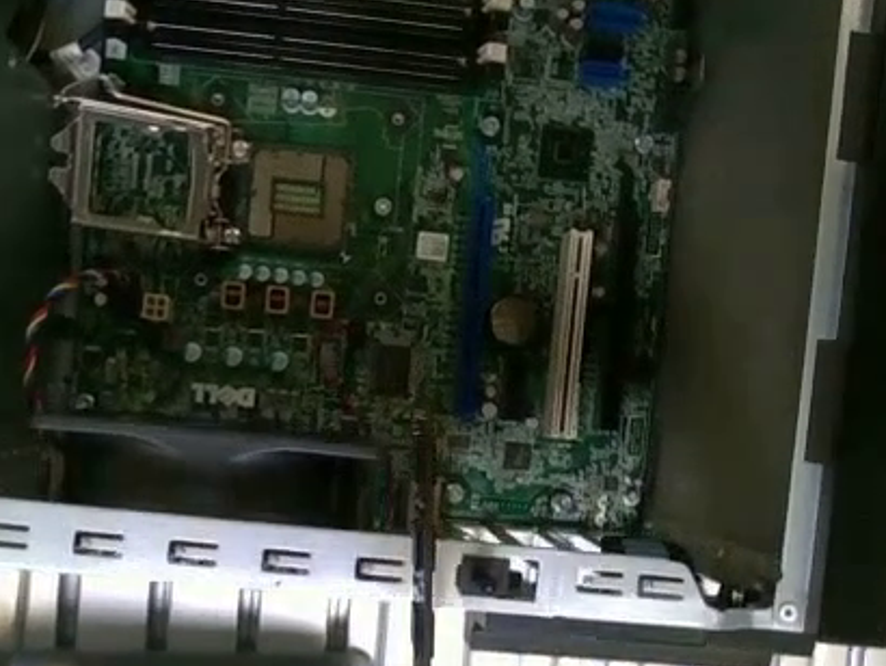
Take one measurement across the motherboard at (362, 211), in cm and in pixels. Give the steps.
Real size ≈ 24.7 cm
Edge pixels: (67, 179), (667, 246)
Apparent size = √((667 − 67)² + (246 − 179)²) = 604 px
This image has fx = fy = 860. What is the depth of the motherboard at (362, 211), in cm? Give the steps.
Depth = focal length × real size / apparent size = 860 × 24.7 / 604 = 35.2 cm
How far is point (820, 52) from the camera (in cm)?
23.7
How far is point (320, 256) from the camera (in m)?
0.357
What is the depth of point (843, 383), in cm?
21.0
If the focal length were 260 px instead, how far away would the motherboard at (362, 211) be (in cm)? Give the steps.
Depth = focal length × real size / apparent size = 260 × 24.7 / 604 = 10.6 cm
